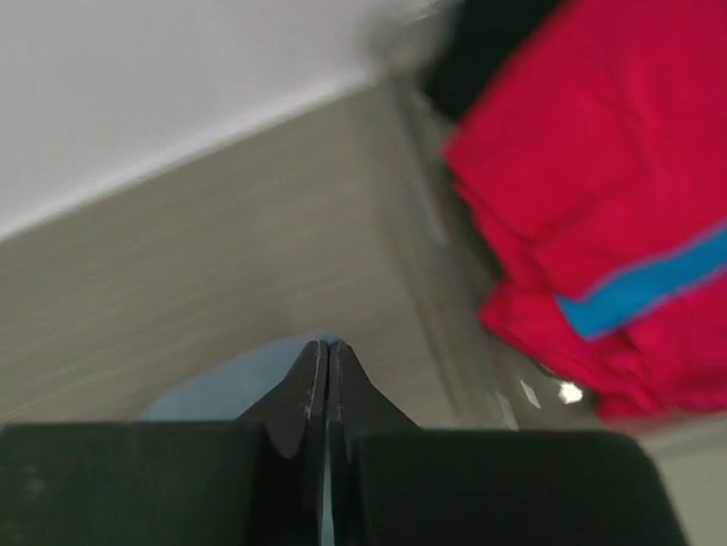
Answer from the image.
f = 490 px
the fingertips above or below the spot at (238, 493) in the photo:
above
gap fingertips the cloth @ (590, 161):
34.3 cm
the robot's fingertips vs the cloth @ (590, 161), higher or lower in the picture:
lower
